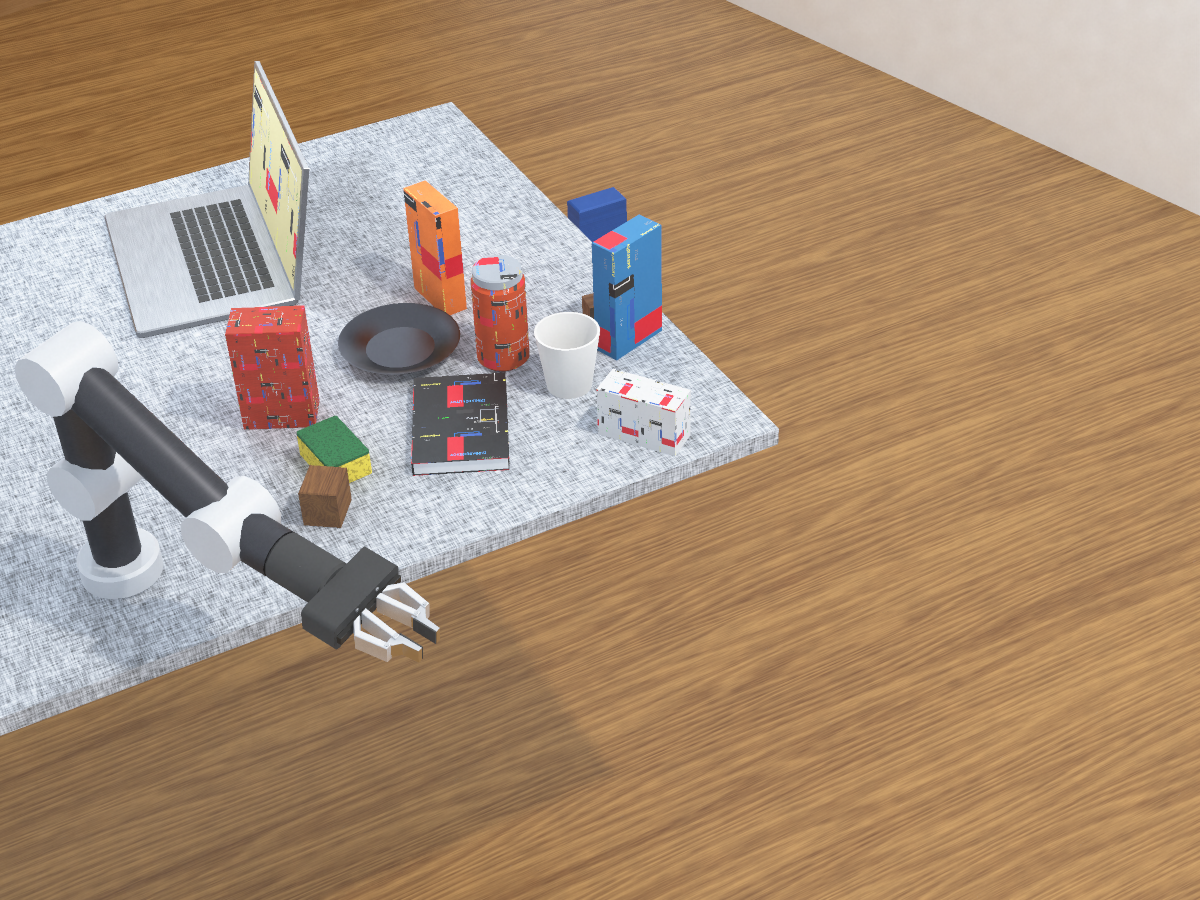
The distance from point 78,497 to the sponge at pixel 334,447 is 0.36 metres.
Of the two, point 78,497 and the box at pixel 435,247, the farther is the box at pixel 435,247.
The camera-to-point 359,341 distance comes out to 2.48 metres.
